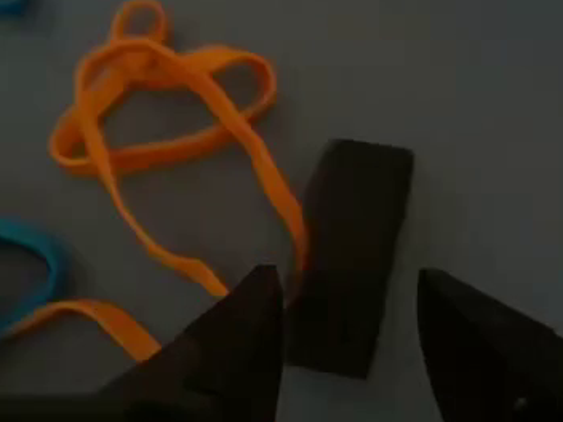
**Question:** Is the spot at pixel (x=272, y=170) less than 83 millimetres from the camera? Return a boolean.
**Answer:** False

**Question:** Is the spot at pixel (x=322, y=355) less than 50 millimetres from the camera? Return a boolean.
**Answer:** False

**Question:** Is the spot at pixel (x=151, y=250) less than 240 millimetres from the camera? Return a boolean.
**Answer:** True

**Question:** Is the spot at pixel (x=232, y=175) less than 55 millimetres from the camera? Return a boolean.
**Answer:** False

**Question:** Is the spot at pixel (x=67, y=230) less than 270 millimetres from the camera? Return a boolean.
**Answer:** True

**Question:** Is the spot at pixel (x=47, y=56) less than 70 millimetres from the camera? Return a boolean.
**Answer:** False

